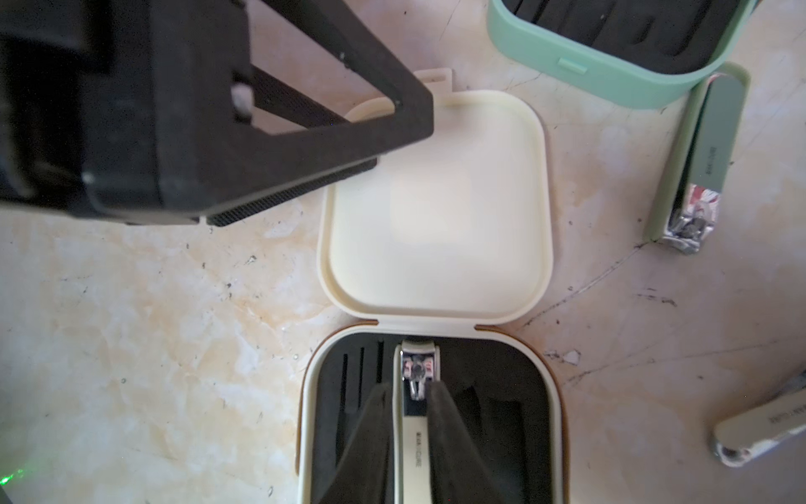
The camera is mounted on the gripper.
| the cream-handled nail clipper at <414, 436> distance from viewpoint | 11.5 cm. |
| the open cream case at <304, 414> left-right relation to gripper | Left. |
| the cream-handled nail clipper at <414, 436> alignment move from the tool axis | Right 0.5 cm; down 2.7 cm. |
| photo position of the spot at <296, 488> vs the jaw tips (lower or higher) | Lower. |
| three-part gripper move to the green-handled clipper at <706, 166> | Right 12.9 cm; up 6.4 cm; forward 6.1 cm. |
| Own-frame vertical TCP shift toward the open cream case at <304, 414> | Down. |
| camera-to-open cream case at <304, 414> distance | 12.6 cm. |
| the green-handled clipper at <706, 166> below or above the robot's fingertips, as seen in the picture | Above. |
